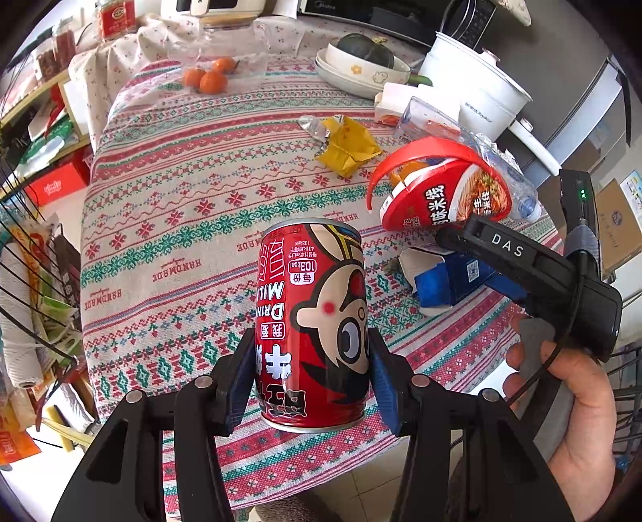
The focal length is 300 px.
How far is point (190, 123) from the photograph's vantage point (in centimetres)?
23.6

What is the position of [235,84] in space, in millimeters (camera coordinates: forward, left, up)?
(294, 124, 296)

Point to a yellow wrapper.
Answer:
(345, 145)

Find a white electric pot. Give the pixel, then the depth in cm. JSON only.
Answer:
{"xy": [478, 88], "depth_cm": 26.5}

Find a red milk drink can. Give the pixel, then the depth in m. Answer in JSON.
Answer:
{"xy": [313, 321], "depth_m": 0.083}

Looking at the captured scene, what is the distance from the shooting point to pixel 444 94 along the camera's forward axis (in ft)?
0.817

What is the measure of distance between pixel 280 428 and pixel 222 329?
3.79 inches

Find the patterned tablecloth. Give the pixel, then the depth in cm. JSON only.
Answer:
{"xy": [169, 225], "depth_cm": 17.8}

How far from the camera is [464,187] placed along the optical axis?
0.442 feet

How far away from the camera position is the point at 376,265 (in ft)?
0.671

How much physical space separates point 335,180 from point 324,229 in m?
0.164

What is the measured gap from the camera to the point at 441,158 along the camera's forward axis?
0.429 feet

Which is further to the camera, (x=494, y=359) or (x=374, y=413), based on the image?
(x=494, y=359)

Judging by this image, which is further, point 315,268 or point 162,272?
point 162,272

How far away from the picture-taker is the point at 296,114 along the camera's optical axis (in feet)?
0.918

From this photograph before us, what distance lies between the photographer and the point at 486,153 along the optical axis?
0.685 ft

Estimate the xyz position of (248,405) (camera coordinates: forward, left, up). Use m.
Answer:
(0.139, 0.042, -0.086)

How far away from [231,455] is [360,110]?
440 millimetres

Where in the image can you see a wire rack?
[28, 301]

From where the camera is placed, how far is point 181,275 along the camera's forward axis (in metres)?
0.164

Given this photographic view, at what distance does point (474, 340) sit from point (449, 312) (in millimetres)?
42

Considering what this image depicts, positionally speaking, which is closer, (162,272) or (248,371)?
(248,371)

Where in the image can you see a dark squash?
(361, 49)
